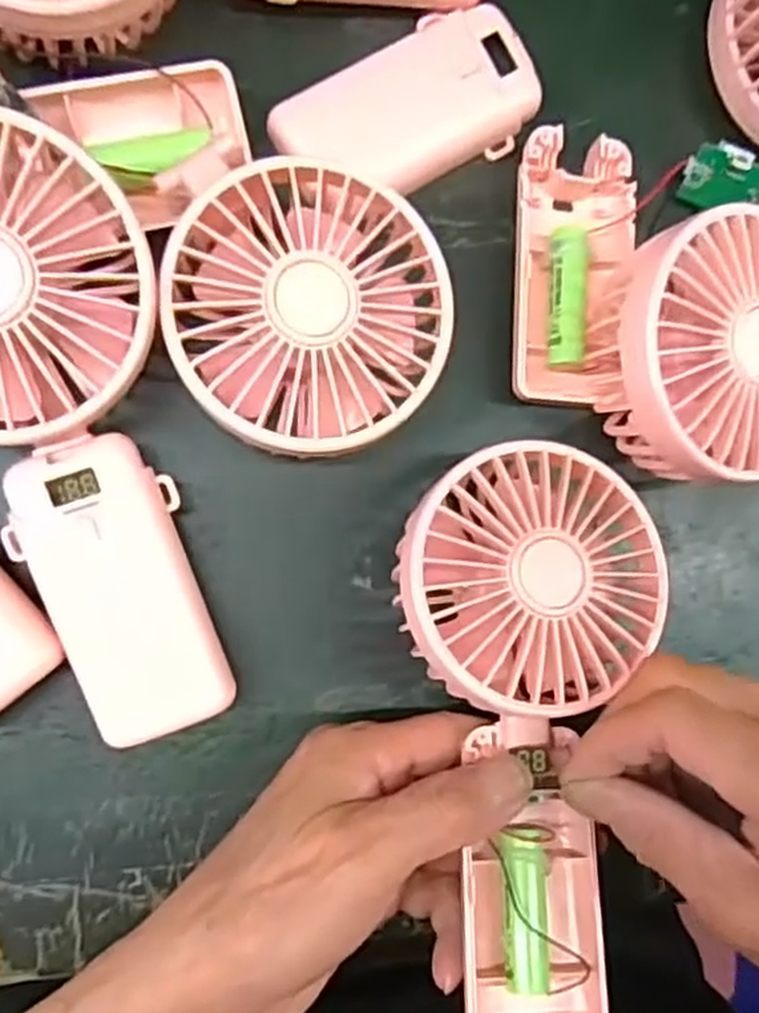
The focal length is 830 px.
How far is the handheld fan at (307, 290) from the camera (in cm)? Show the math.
Edges: (305, 159), (305, 459)
Actual size ≈ 9.9 cm
Apparent size = 459 - 159 = 300 px
Depth = focal length × actual size / apparent size = 830 × 9.9 / 300 = 27.4 cm
